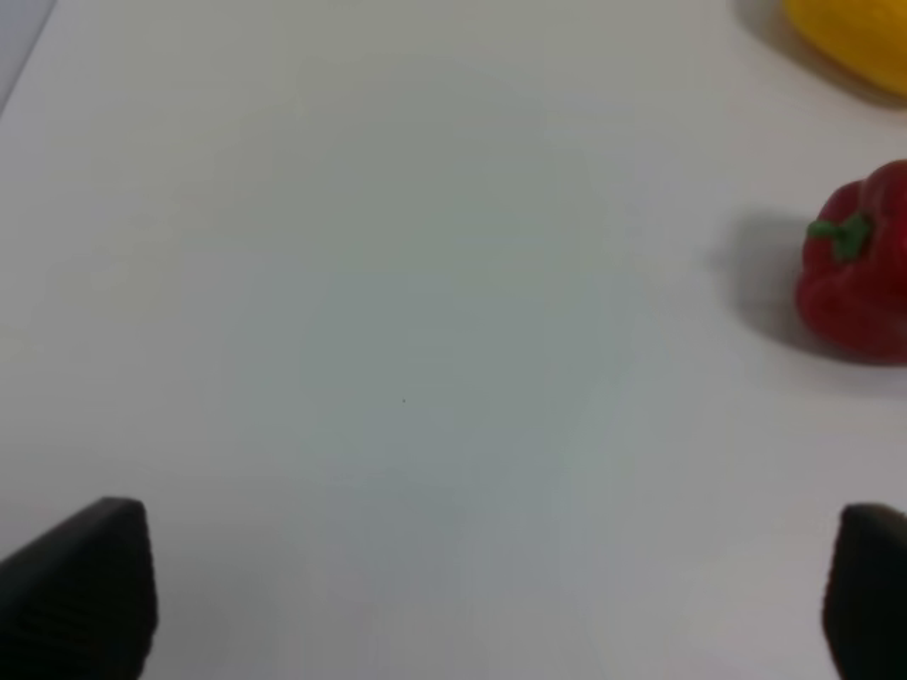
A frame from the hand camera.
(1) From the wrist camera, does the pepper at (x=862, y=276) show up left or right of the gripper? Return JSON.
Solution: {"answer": "right"}
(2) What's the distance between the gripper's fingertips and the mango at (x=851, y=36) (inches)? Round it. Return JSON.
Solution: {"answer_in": 16}
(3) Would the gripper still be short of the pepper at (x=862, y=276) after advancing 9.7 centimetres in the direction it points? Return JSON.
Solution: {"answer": true}
